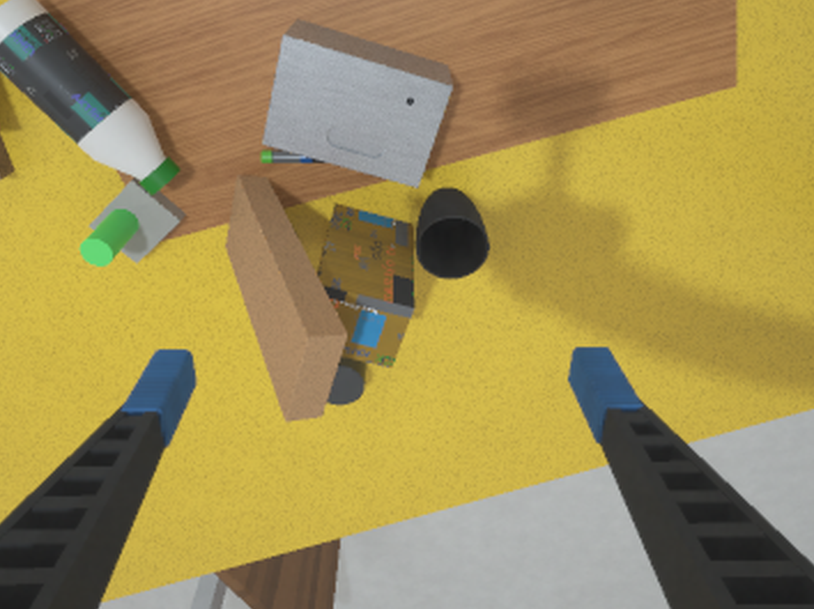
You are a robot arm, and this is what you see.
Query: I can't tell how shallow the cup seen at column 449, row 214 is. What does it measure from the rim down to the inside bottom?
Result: roughly 2.5 inches
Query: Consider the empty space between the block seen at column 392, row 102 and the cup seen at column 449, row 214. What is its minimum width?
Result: roughly 1.0 inches
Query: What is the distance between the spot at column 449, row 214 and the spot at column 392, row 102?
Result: roughly 3.5 inches
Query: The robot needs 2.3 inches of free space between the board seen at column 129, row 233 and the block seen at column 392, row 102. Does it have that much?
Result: yes
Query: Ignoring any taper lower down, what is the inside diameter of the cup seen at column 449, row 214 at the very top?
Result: roughly 2.0 inches
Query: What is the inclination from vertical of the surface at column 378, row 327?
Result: roughly 90 deg
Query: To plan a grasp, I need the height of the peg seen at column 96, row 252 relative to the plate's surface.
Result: roughly 2.0 inches
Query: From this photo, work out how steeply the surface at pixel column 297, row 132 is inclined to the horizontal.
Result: roughly 0 deg
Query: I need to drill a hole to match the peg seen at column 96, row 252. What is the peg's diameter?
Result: roughly 1.0 inches
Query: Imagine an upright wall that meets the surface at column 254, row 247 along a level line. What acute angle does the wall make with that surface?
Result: roughly 25 deg
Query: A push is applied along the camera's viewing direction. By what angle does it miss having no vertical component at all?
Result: roughly 55 deg
